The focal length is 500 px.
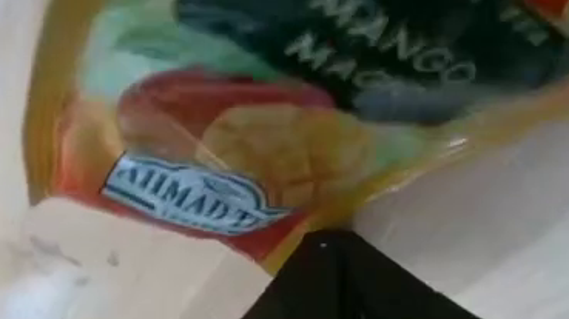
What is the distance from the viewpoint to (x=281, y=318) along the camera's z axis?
2.62 inches

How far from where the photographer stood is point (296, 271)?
0.08m

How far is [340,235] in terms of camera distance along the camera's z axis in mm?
101

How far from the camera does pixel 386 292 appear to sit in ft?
0.25

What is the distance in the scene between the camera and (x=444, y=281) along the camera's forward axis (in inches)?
4.31

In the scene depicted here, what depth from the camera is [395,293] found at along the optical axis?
0.07 meters

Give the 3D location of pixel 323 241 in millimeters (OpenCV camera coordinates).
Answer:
(7, 16, 97)

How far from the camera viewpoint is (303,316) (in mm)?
67

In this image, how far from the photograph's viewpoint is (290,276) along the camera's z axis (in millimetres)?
80

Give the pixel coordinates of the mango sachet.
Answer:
(293, 74)
